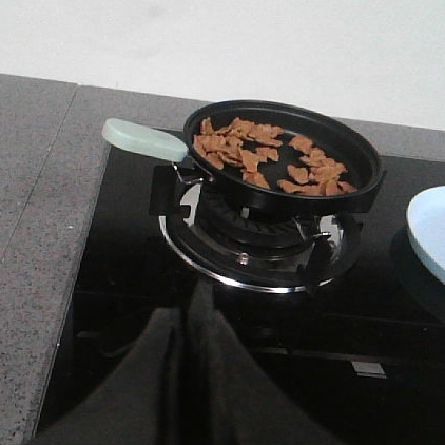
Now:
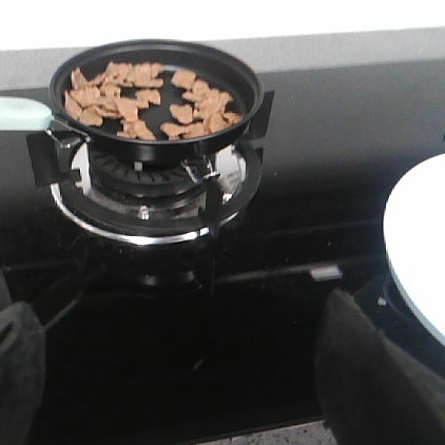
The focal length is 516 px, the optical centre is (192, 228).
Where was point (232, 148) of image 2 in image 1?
[333, 217]
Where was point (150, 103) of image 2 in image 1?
[269, 159]
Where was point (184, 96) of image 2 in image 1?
[301, 159]
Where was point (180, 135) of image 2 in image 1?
[296, 192]
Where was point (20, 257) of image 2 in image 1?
[122, 275]
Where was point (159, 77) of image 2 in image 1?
[278, 138]
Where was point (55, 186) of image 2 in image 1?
[162, 218]
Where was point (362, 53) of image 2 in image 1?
out of view
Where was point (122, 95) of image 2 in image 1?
[244, 147]
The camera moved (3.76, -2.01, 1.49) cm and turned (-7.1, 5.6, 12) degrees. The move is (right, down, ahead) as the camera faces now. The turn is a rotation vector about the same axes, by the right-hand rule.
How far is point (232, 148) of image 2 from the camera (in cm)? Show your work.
In image 1: (333, 217)
Lens distortion: small
Without the rotation = (333, 217) rotated by (7.1, -5.6, -12) degrees = (270, 130)
Parallax in x = 270 − 232 = 38 px
Pixels from centre = 270 − 192 = 78 px
Depth = (focal length × move right − pixels from centre × move ahead) ÷ parallax = (516 × 3.76 − 78 × 1.49) ÷ 38 = (1940.16 − 116.22) ÷ 38 = 1823.94 ÷ 38 = 48.0 cm
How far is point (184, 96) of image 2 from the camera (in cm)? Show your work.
In image 1: (301, 159)
Lens distortion: small
Without the rotation = (301, 159) rotated by (7.1, -5.6, -12) degrees = (228, 78)
Parallax in x = 228 − 184 = 44 px
Pixels from centre = 228 − 192 = 36 px
Depth = (focal length × move right − pixels from centre × move ahead) ÷ parallax = (516 × 3.76 − 36 × 1.49) ÷ 44 = (1940.16 − 53.64) ÷ 44 = 1886.52 ÷ 44 = 42.9 cm
